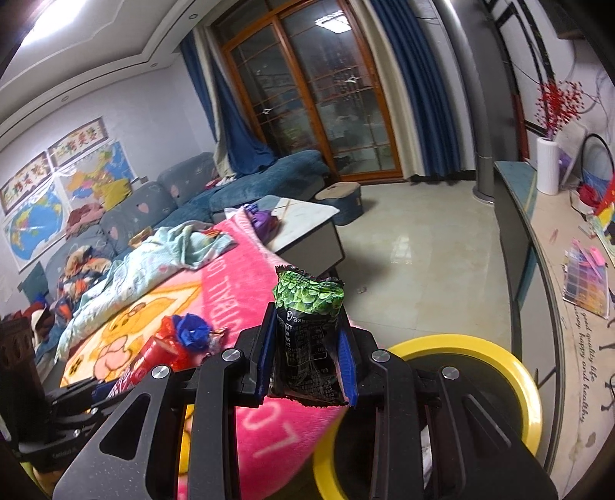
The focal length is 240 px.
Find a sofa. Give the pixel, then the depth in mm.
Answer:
[162, 200], 2417 mm

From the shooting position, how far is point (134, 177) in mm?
2358

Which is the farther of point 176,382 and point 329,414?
point 329,414

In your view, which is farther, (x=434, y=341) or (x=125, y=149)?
(x=125, y=149)

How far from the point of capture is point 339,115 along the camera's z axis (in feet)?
7.116

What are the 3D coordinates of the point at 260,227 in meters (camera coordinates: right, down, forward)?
(-0.168, -0.094, 0.873)

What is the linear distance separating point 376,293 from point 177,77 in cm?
386.7

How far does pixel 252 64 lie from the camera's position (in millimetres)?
2083

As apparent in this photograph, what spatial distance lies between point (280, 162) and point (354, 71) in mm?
1220

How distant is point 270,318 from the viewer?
10.2 centimetres

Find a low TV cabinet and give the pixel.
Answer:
(518,245)

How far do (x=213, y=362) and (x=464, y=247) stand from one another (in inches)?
52.98

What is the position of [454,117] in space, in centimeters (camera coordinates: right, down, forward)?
(120.0, -108.7, 139.3)

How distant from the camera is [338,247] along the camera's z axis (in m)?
1.062

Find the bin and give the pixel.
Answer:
[515,369]

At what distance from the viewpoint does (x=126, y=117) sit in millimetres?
2093

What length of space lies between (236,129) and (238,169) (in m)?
0.525

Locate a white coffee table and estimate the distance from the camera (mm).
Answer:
(304, 224), 945 mm

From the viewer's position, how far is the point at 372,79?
66.61 inches

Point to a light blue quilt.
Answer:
[154,261]

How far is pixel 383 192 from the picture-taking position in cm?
200.1

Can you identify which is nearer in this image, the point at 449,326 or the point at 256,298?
the point at 256,298
